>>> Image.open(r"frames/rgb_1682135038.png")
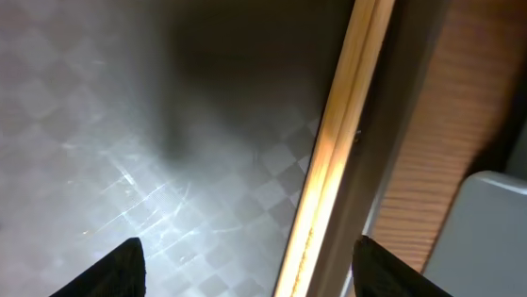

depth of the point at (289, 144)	13.3 cm.
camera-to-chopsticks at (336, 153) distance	13.2 cm.
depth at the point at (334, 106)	12.9 cm.
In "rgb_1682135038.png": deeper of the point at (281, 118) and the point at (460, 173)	The point at (460, 173).
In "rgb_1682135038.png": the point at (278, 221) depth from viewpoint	14.3 cm.
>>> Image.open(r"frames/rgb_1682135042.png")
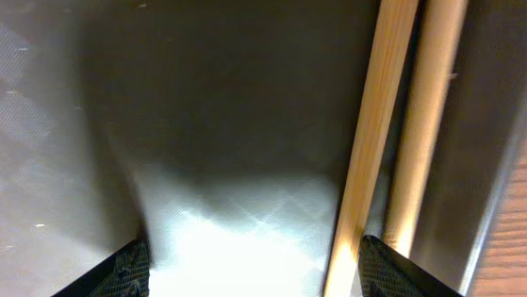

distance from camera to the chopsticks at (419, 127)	8.6 cm.
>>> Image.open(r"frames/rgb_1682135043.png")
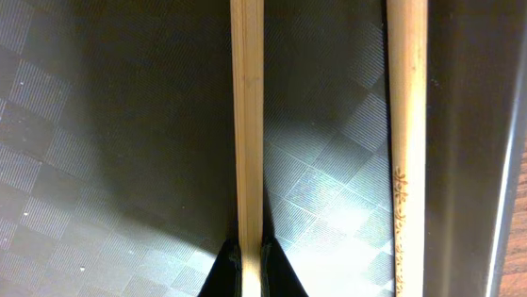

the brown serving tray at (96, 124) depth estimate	7.7 cm.
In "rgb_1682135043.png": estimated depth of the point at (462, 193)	8.9 cm.
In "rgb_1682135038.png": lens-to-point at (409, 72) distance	13.0 cm.
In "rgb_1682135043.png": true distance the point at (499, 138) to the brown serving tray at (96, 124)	10.5 cm.
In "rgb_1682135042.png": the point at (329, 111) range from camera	8.5 cm.
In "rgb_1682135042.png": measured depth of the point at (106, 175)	8.5 cm.
